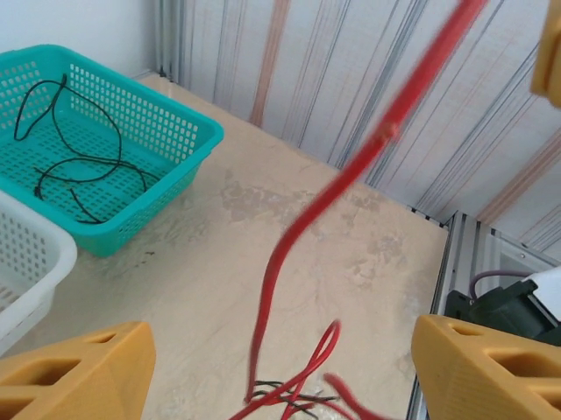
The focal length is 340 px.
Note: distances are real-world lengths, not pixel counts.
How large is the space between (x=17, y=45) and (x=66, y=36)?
0.289 feet

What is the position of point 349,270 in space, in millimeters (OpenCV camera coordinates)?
(109, 95, 517)

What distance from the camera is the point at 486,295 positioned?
38.1cm

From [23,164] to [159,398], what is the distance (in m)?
0.40

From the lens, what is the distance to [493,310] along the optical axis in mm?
365

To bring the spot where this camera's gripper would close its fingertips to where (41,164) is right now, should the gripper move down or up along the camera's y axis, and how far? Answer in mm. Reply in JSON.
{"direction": "up", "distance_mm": 99}

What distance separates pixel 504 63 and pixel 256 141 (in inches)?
16.98

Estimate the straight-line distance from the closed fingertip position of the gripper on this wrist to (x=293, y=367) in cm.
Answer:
34.2

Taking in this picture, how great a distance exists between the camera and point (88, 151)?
0.55 metres

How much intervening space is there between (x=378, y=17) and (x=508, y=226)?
0.46 meters

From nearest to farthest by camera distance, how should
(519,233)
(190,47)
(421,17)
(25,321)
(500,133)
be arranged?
1. (25,321)
2. (421,17)
3. (500,133)
4. (519,233)
5. (190,47)

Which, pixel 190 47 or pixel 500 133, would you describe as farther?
pixel 190 47

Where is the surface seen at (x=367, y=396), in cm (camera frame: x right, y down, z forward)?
(10.6, 22.1, 39.6)

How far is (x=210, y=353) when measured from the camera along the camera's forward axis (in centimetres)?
38.8

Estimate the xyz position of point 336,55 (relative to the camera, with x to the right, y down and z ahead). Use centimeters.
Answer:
(10.9, -28.1, 62.8)

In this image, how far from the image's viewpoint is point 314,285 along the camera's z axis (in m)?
0.48

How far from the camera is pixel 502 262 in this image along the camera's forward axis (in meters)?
0.61

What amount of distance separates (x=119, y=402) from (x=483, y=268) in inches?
25.44

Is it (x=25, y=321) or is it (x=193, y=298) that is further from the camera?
(x=193, y=298)

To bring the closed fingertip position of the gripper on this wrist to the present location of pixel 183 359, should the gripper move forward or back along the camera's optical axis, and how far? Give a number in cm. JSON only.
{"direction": "forward", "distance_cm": 28.4}

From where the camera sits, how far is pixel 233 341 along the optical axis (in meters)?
0.40

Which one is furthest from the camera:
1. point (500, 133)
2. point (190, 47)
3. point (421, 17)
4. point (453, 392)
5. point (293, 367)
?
point (190, 47)

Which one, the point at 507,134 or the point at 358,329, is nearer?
the point at 358,329

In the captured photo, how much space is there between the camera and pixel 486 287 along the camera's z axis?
0.56 m

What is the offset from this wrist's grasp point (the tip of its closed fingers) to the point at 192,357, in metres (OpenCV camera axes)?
(-0.096, 0.134, 0.287)

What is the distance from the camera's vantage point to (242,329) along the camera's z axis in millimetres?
416

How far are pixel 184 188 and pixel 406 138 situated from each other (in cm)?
42.2
